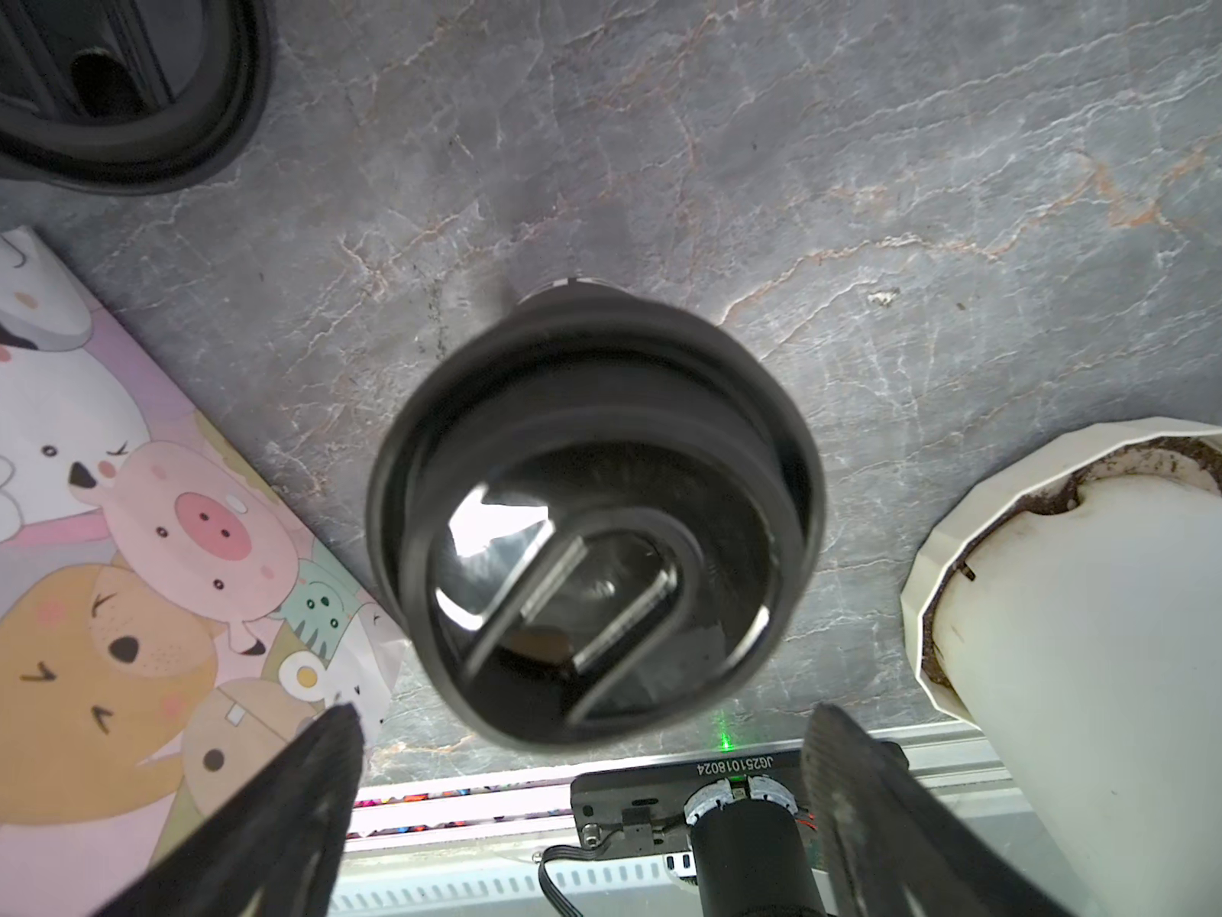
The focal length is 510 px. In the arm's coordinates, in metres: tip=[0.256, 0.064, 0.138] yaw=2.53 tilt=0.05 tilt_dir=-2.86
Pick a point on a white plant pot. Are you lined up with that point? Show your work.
White plant pot: pixel (1116, 644)
Going straight down, the gripper lands at: (570, 438)
Error right in the picture ≈ 0.189 m
Error up in the picture ≈ -0.047 m
Picture right, in the arm's axes = (cos(yaw), sin(yaw)) = (cos(2.53), sin(2.53)) = (-0.819, 0.574)
Picture up, in the arm's axes = (-sin(yaw), cos(yaw)) = (-0.574, -0.819)
Move = error right × picture right + error up × picture up = 0.189 × (-0.819, 0.574) + (-0.047) × (-0.574, -0.819) = (-0.128, 0.147) m
New position = tip + move = (0.256, 0.064) + (-0.128, 0.147) = (0.128, 0.211) m
Distance to move = √((-0.128)² + 0.147²) = 0.195 m
Lined up (within 0.02 m)? 0.195 ≥ 0.02, so no
